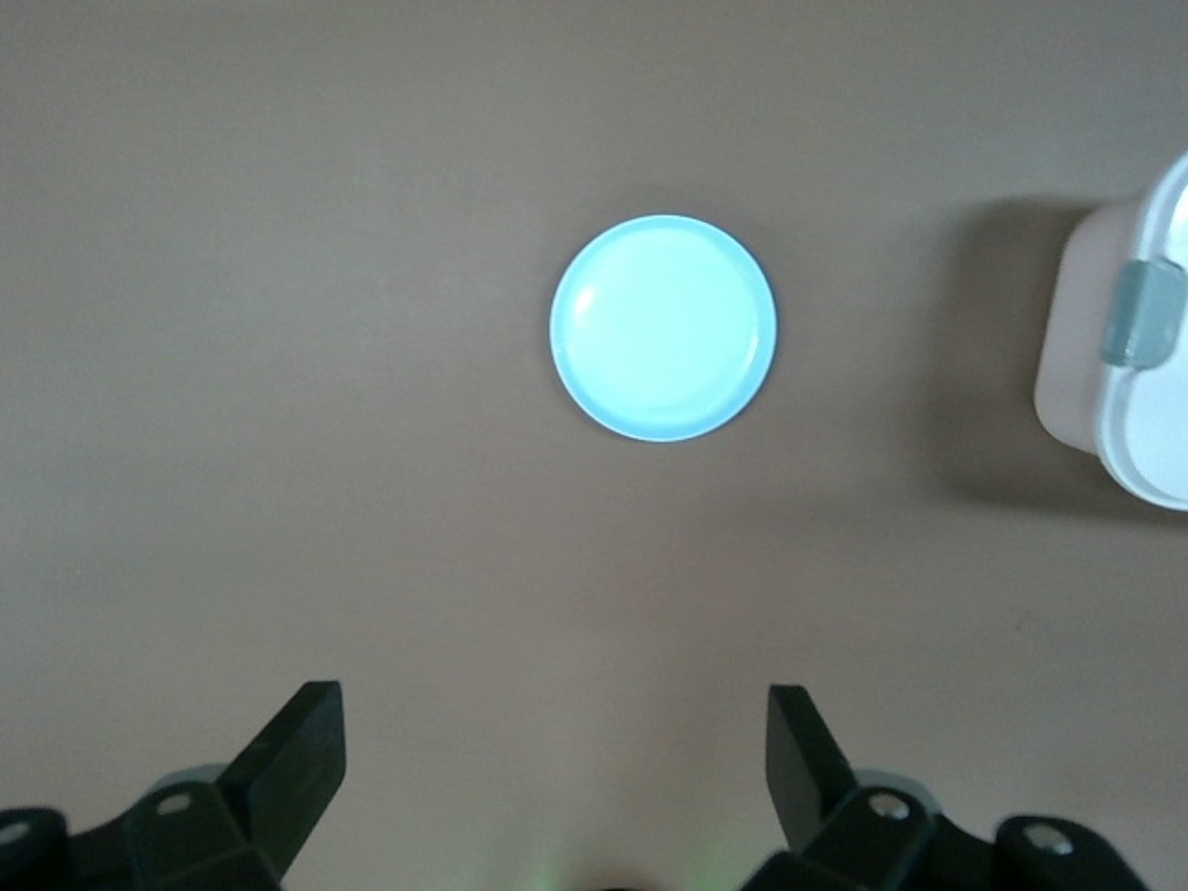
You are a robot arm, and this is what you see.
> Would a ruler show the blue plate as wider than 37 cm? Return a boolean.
false
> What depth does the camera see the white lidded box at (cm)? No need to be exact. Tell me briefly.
The white lidded box lies at roughly 45 cm from the camera.
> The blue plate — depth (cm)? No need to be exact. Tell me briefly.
The blue plate sits 61 cm from the camera.
